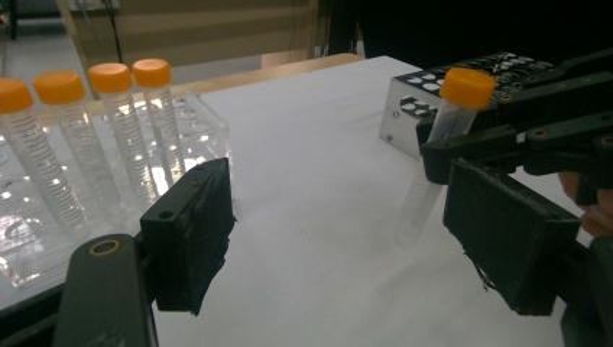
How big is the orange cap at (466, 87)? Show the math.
True span ≈ 2.0 cm
Opposite edges: (445, 80), (490, 95)
Span in pixels = sqrt((490 - 445)^2 + (95 - 80)^2) = 47 px
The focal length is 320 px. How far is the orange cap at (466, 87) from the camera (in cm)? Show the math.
Depth = focal length * true span / span in pixels = 320 * 2.0 / 47 = 13.6 cm
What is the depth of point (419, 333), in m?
0.190
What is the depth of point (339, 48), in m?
1.540
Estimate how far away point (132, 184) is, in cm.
21.7
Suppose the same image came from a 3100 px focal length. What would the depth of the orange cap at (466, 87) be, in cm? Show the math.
Depth = focal length * true span / span in pixels = 3100 * 2.0 / 47 = 131.9 cm
